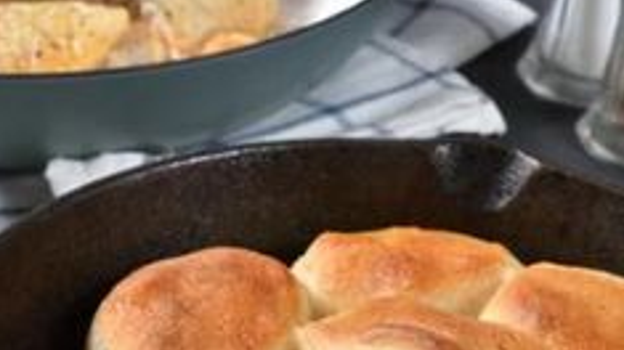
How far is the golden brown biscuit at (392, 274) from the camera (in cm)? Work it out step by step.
Opposite edges: (291, 265), (520, 265)
Actual span ≈ 10.5 cm
Span in pixels = 520 - 291 = 229 px
Focal length ≈ 1900 px
Depth = focal length * actual span / span in pixels = 1900 * 10.5 / 229 = 87.1 cm
